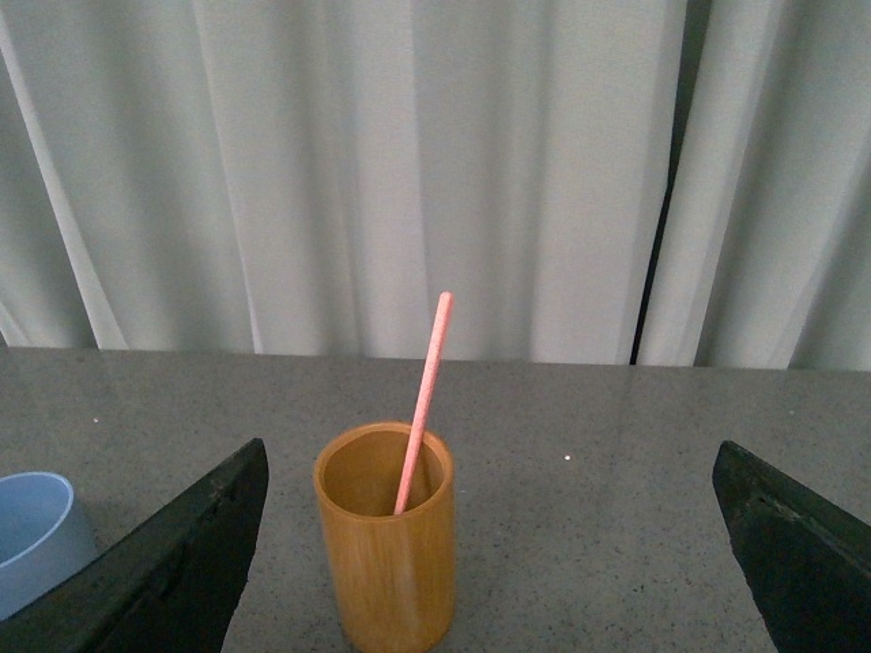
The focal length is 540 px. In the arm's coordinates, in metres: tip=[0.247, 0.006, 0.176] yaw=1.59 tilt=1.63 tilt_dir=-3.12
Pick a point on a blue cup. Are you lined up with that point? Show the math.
Blue cup: at (64, 544)
Going straight down, the gripper lands: below the picture
Offset right in the picture ≈ -0.232 m
Offset up in the picture ≈ 0.146 m
Picture right, in the arm's axes = (cos(yaw), sin(yaw)) = (cos(1.59), sin(1.59)) = (-0.019, 1.000)
Picture up, in the arm's axes = (-sin(yaw), cos(yaw)) = (-1.000, -0.019)
Move = offset right · picture right + offset up · picture up = -0.232 · (-0.019, 1.000) + 0.146 · (-1.000, -0.019) = (-0.142, -0.235) m
Target = tip + move = (0.247, 0.006) + (-0.142, -0.235) = (0.105, -0.229) m
Distance to move = √((-0.142)² + (-0.235)²) = 0.275 m
Lined up (within 0.02 m)? 0.275 ≥ 0.02, so no
